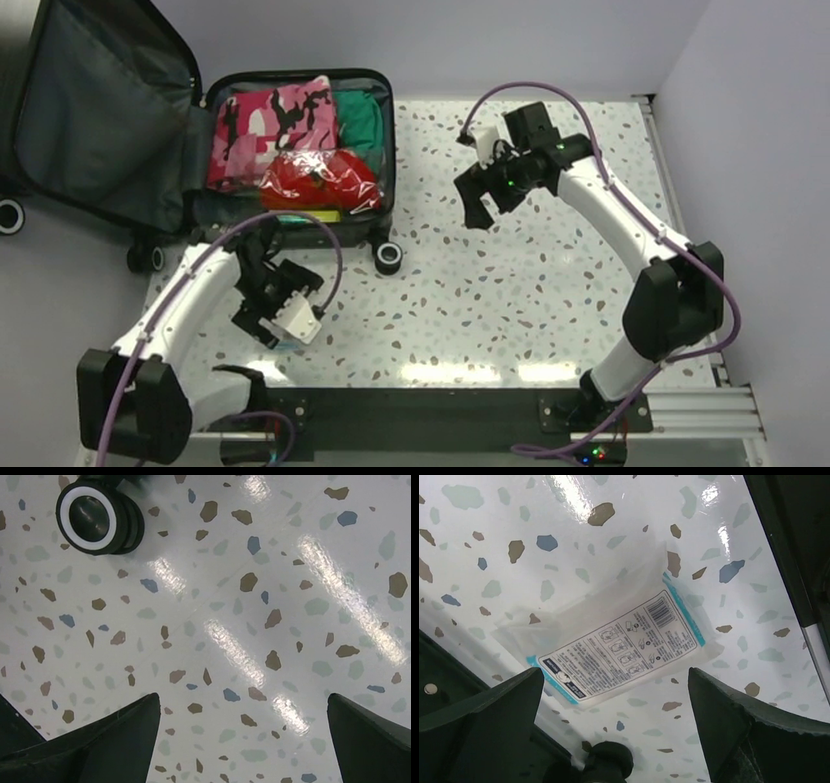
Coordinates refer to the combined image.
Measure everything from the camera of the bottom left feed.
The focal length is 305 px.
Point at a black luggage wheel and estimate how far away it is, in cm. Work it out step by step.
Pixel: (98, 513)
Edges: (56, 514), (142, 514)
Span in pixels = 142 − 56 = 86 px
Actual span ≈ 6.8 cm
Depth = focal length × actual span / span in pixels = 305 × 6.8 / 86 = 24.1 cm
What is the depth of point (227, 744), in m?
0.33
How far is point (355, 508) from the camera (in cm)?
24.9
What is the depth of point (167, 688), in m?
0.32
